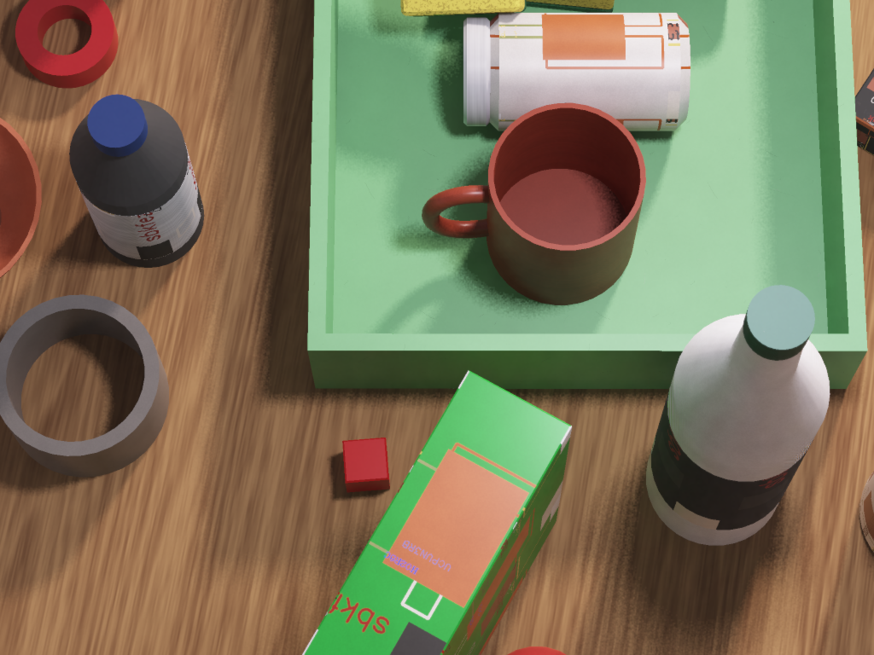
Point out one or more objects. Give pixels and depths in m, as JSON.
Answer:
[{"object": "mug", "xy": [555, 200], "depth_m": 1.413}]

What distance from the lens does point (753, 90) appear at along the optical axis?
143.6cm

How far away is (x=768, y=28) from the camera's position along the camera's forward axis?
1448mm

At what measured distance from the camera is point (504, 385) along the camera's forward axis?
138.1 cm

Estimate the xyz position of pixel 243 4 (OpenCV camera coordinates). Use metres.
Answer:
(-0.115, -0.192, 1.459)

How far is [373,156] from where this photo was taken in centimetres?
142.6

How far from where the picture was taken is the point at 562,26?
54.34 inches

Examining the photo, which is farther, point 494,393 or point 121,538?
point 121,538

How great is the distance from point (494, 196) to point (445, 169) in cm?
11.3

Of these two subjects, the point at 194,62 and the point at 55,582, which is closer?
the point at 55,582

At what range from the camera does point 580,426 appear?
1.380 meters

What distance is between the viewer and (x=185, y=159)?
1.325 meters

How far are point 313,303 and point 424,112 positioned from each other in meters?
0.168

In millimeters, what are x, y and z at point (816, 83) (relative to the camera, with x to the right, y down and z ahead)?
(222, -143, 1437)

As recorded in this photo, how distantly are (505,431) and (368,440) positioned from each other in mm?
202

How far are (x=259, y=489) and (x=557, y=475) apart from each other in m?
0.215

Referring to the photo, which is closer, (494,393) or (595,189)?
(494,393)

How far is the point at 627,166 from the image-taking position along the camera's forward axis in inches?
53.36
